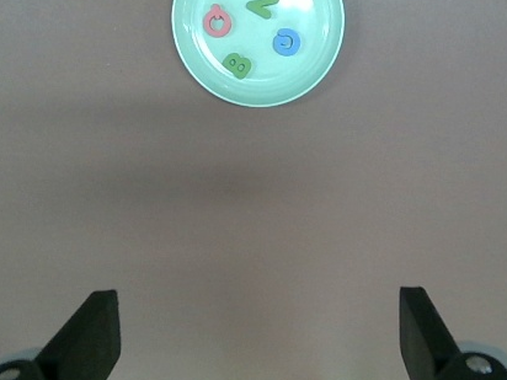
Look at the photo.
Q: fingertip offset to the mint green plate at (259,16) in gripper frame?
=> 0.023 m left, 0.139 m up, 0.421 m forward
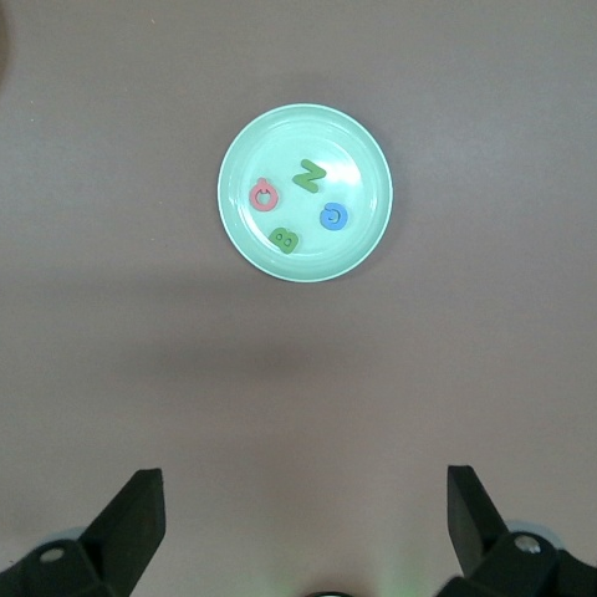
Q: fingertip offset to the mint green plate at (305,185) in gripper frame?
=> 0.023 m left, 0.146 m up, 0.419 m forward
